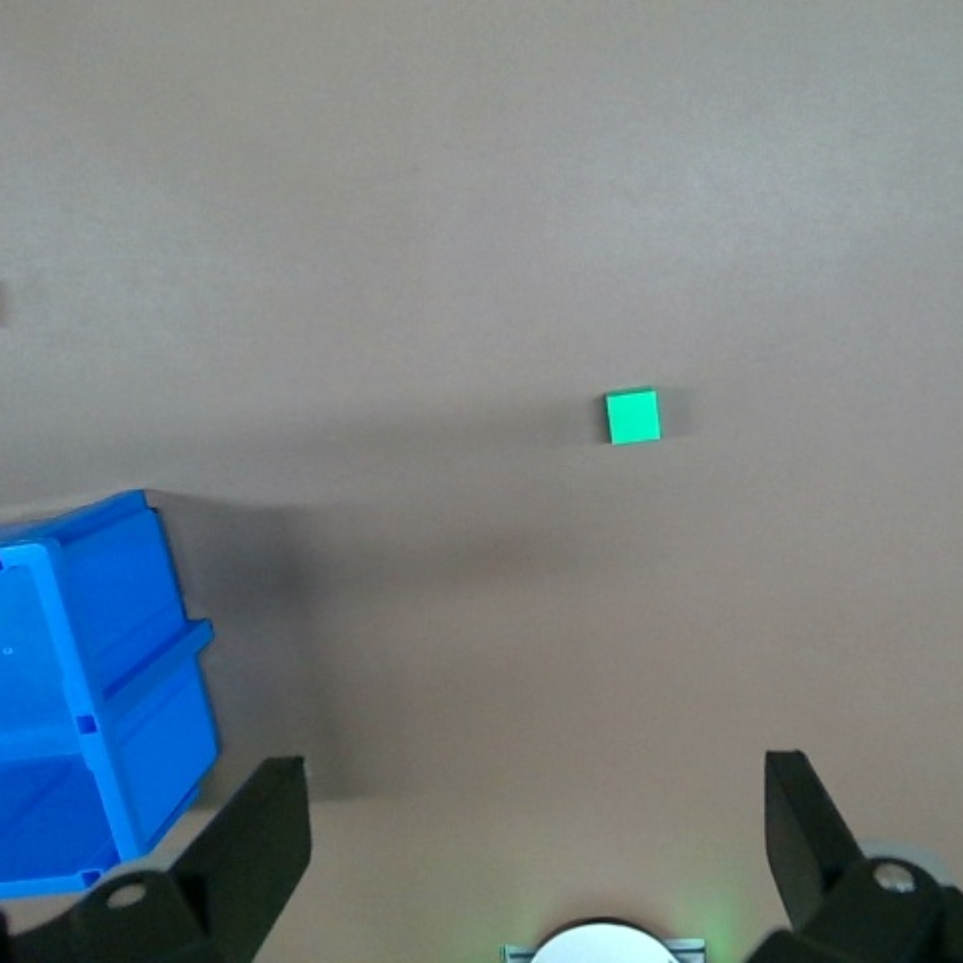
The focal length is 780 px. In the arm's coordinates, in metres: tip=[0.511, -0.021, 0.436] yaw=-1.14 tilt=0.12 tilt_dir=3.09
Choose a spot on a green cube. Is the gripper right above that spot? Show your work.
Green cube: pixel (630, 410)
Spot straight below the gripper: (601, 434)
Gap right in the picture ≈ 0.022 m
Gap up in the picture ≈ 0.022 m
Picture right, in the arm's axes = (cos(yaw), sin(yaw)) = (cos(-1.14), sin(-1.14)) = (0.418, -0.909)
Picture up, in the arm's axes = (-sin(yaw), cos(yaw)) = (0.909, 0.418)
Move = gap right * picture right + gap up * picture up = 0.022 * (0.418, -0.909) + 0.022 * (0.909, 0.418) = (0.029, -0.011) m
Goal = tip + move = (0.511, -0.021) + (0.029, -0.011) = (0.540, -0.032) m
Distance to move = sqrt(0.029^2 + (-0.011)^2) = 0.031 m
Lined up (within 0.02 m)? 0.031 >= 0.02, so no
